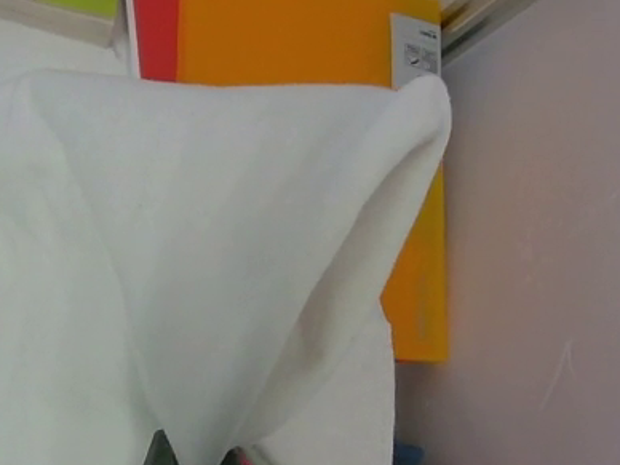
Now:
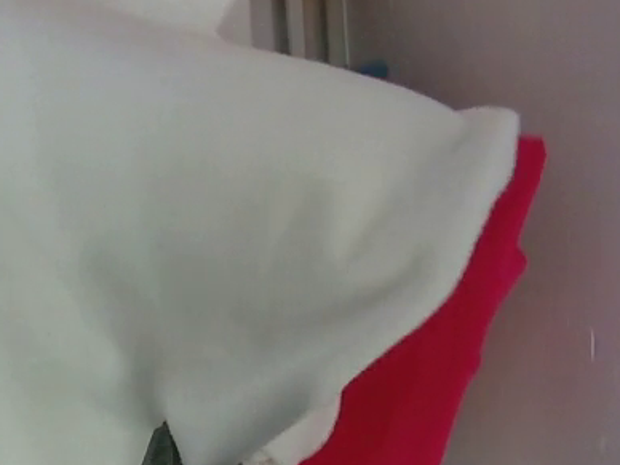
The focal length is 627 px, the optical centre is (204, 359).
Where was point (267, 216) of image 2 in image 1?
out of view
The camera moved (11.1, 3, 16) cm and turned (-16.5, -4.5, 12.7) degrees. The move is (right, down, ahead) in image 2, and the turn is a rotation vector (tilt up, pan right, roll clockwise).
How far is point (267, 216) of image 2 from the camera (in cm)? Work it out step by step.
In image 1: out of view, so can't triangulate
Estimated depth ≈ 15.8 cm
